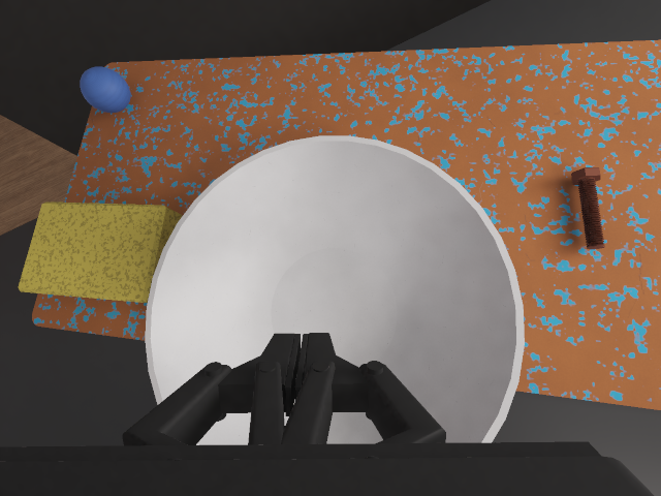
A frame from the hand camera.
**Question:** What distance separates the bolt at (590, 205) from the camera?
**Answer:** 176 millimetres.

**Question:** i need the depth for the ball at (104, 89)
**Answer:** 229 millimetres.

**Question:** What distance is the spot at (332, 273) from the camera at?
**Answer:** 195 millimetres.

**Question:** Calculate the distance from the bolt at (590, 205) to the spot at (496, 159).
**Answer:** 55 millimetres.

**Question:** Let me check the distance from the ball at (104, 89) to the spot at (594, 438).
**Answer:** 367 millimetres.

